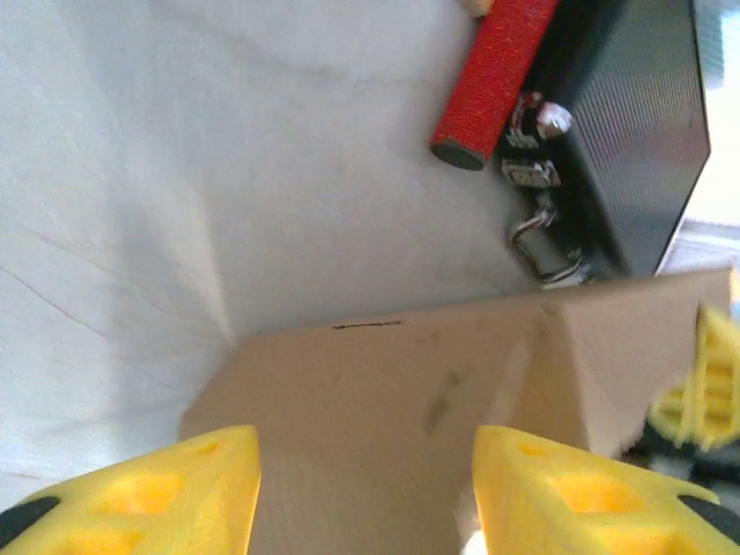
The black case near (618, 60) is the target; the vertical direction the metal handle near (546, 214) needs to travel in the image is up.
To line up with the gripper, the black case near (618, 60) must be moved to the left in this image.
